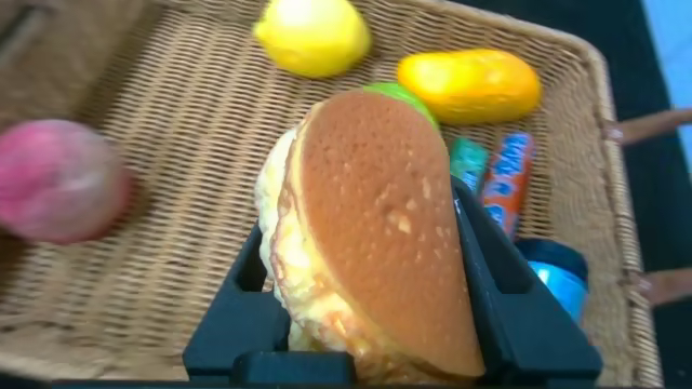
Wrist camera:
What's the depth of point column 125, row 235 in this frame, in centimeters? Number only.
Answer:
23.7
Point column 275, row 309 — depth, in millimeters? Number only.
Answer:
79
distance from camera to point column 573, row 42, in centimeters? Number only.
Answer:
28.8
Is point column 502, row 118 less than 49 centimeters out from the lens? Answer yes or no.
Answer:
yes
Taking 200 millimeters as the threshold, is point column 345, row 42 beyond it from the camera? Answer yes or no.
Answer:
yes
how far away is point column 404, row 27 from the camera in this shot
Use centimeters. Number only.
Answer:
29.5
